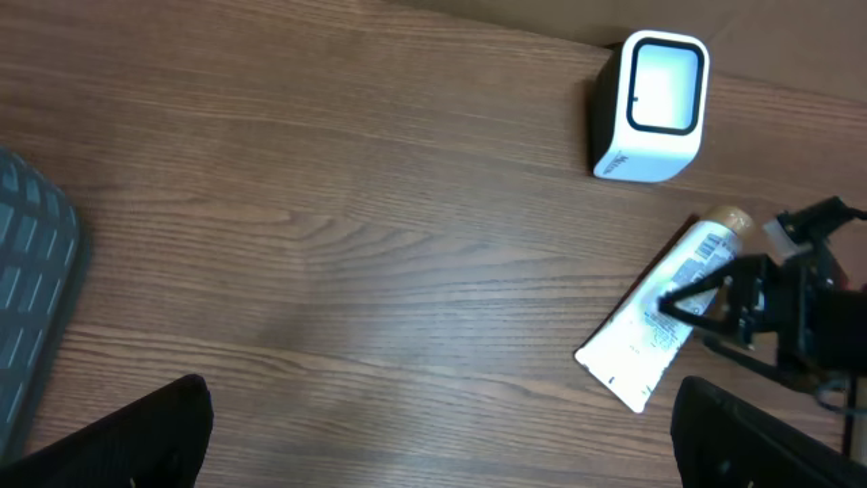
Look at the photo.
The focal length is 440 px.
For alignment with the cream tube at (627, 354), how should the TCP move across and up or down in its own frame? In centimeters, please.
Right 18.0 cm, down 20.1 cm
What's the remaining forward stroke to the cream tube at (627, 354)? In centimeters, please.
25.4 cm
